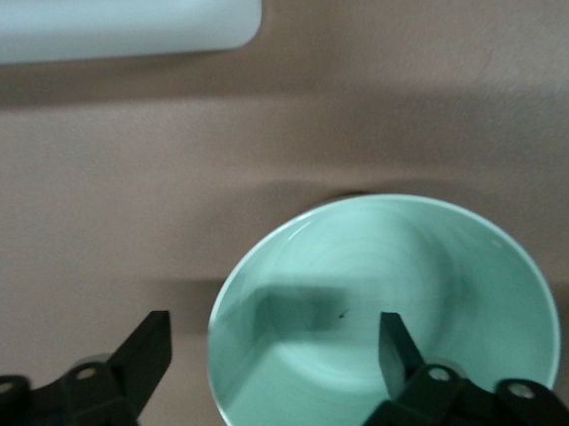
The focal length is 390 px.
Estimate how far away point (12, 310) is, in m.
0.176
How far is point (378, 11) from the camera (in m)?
0.147
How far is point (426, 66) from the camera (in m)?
0.151
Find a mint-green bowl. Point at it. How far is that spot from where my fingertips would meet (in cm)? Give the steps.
Where the fingertips would meet: at (274, 337), depth ≈ 16.4 cm
Mint-green bowl: at (293, 334), depth ≈ 17.6 cm
Forward = object depth − fingertip depth = 17.6 − 16.4 = 1.2 cm
Right of the fingertips ≈ 0.8 cm
Down from the fingertips ≈ 0.3 cm
Straight-line distance = √(forward² + right² + down²) = √(1.2² + 0.8² + 0.3²) = 1.5 cm
